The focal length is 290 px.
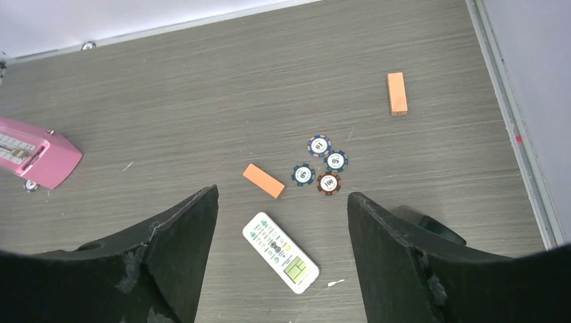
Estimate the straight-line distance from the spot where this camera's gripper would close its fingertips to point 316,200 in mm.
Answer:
333

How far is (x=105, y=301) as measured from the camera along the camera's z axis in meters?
0.060

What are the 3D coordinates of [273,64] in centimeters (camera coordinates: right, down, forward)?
(-2.9, -19.8, 58.5)

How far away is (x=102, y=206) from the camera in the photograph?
21.98 inches

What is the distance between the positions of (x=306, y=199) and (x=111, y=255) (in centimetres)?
42.6

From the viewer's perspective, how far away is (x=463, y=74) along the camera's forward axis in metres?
0.496

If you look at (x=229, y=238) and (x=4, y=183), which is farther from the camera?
(x=4, y=183)

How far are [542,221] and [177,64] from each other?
70.9 centimetres

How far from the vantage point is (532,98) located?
1.427ft

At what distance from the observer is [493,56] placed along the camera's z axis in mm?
495

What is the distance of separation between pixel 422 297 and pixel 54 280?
0.247 feet

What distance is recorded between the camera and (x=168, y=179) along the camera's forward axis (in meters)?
0.547

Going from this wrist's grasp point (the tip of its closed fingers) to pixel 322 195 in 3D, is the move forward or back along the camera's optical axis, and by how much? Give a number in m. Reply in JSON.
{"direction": "forward", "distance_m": 0.328}

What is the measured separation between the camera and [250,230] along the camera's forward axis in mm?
461

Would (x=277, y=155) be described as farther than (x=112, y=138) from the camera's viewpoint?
No

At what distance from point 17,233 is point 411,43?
0.853m

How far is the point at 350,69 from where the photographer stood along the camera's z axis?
1.785ft

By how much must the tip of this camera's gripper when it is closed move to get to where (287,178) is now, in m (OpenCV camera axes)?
(0.004, 0.011, 0.349)

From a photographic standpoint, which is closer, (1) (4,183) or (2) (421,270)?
(2) (421,270)

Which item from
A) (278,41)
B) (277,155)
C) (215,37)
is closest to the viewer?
(277,155)

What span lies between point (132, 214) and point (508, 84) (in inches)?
27.21

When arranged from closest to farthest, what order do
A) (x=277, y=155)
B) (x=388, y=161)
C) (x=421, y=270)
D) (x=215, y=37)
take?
1. (x=421, y=270)
2. (x=388, y=161)
3. (x=277, y=155)
4. (x=215, y=37)

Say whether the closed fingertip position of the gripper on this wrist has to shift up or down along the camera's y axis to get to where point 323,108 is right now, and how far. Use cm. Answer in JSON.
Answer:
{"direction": "up", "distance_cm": 11.6}

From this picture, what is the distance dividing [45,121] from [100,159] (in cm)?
21.1

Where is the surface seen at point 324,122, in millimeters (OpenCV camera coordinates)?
(66, -71, 519)

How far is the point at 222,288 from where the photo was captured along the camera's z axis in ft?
1.509

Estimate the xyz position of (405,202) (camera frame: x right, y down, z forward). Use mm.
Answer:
(182, 61, 447)
